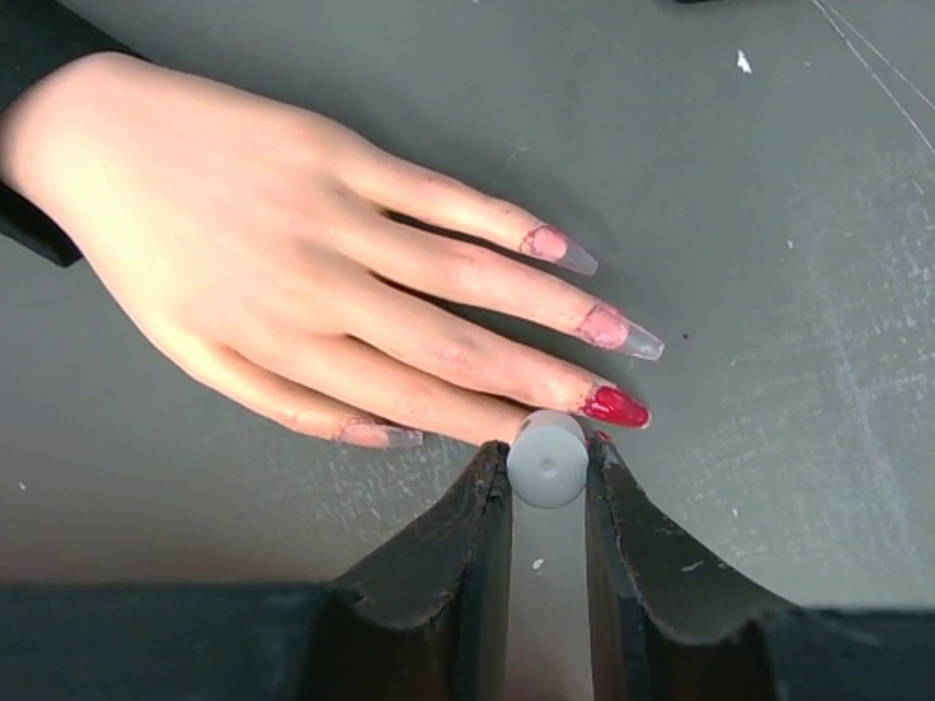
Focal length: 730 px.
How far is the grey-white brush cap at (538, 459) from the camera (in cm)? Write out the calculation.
Real size ≈ 1.4 cm
Edge pixels: (507, 459), (587, 459)
Size in the image = 587 - 507 = 80 px
Distance = focal length * real size / size in the image = 730 * 1.4 / 80 = 12.8 cm
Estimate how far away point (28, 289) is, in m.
0.240
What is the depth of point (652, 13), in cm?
20.1
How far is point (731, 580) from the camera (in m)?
0.076
